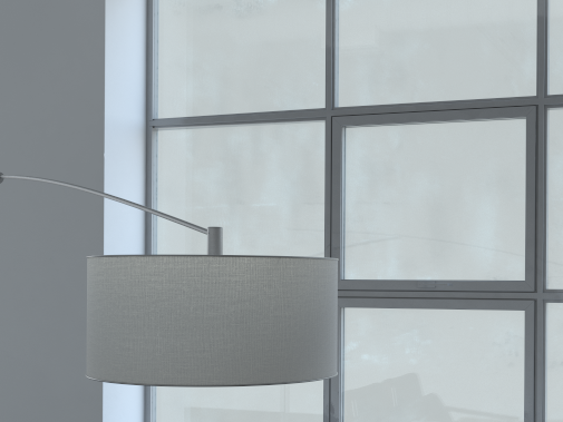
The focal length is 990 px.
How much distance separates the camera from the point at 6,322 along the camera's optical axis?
4.50m

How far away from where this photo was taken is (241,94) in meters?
17.4

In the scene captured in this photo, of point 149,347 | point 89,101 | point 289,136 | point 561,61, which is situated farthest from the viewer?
point 561,61

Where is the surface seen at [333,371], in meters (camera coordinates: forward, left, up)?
(1.67, -0.09, -0.27)

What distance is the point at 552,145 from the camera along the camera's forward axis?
63.5 feet

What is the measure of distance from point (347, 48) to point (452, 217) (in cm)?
374

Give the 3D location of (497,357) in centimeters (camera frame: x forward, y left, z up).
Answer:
(1848, -412, -280)

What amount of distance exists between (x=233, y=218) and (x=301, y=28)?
169 inches

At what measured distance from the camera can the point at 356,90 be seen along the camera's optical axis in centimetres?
1844

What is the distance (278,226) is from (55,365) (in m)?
12.9

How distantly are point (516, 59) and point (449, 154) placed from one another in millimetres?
2466

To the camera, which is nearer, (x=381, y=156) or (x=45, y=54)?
(x=45, y=54)

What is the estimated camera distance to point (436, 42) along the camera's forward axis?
19.3 metres

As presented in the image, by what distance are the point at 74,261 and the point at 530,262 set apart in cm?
195

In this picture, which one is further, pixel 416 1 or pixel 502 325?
pixel 416 1

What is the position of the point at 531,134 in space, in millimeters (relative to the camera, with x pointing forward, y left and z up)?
(3887, -990, 307)

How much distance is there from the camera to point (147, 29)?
467cm

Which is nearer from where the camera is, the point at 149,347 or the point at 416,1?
the point at 149,347

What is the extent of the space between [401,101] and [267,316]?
1761cm

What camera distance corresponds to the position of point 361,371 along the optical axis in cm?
1754

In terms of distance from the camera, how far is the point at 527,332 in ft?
12.6

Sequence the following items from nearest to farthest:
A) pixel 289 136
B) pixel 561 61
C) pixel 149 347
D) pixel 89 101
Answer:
pixel 149 347 → pixel 89 101 → pixel 289 136 → pixel 561 61

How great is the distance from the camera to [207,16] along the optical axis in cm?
1725
